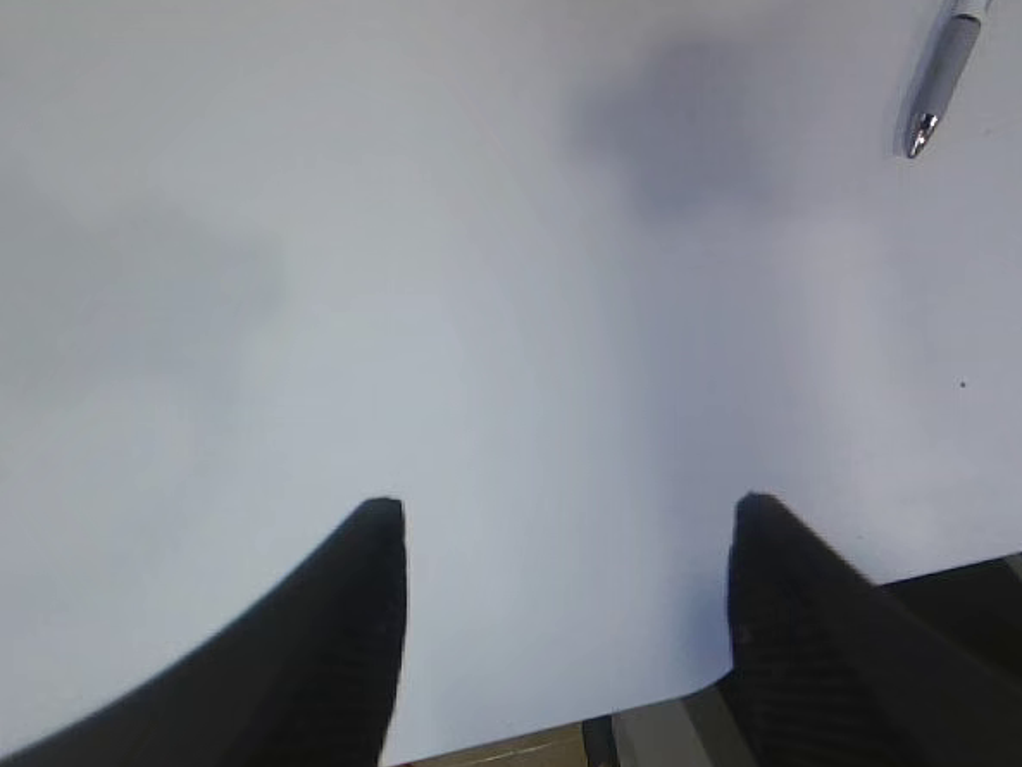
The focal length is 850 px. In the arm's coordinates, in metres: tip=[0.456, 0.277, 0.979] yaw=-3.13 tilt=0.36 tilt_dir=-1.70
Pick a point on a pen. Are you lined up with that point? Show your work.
Pen: at (959, 35)
Spot straight below the gripper: (532, 412)
Offset right in the image ~ 0.160 m
Offset up in the image ~ 0.144 m
Image right, in the arm's axes = (cos(yaw), sin(yaw)) = (cos(-3.13), sin(-3.13)) = (-1.000, -0.012)
Image up, in the arm's axes = (-sin(yaw), cos(yaw)) = (0.012, -1.000)
Move = offset right * image right + offset up * image up = 0.160 * (-1.000, -0.012) + 0.144 * (0.012, -1.000) = (-0.158, -0.146) m
Target = tip + move = (0.456, 0.277) + (-0.158, -0.146) = (0.298, 0.131) m
Length of the move = sqrt((-0.158)**2 + (-0.146)**2) = 0.215 m
Lined up (within 0.02 m)? 0.215 >= 0.02, so no
